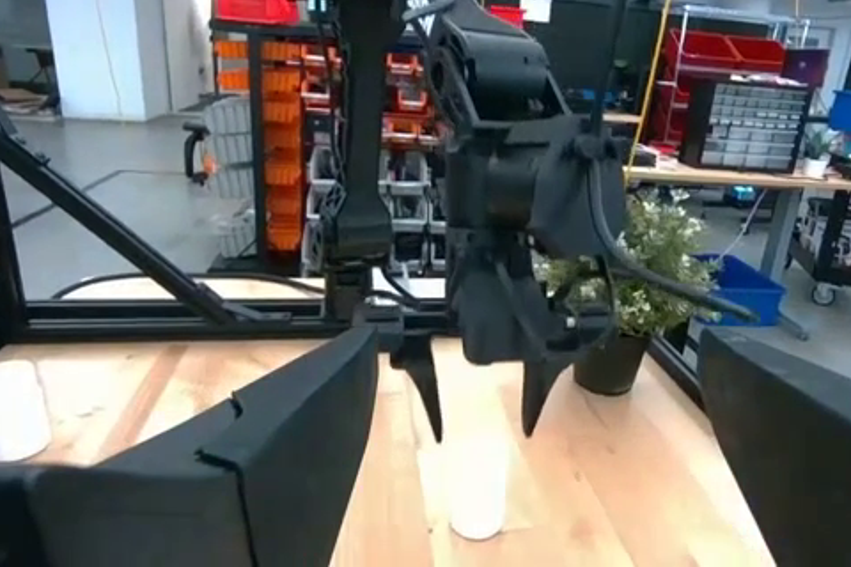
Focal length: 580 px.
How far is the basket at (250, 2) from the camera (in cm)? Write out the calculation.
True size ≈ 31.8 cm
Edge pixels: (217, 4), (295, 4)
Apparent size = 295 - 217 = 78 px
Depth = focal length · true size / apparent size = 580 · 31.8 / 78 = 236.5 cm
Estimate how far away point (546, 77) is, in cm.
36.3
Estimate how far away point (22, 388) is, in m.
0.445
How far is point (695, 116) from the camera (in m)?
2.517
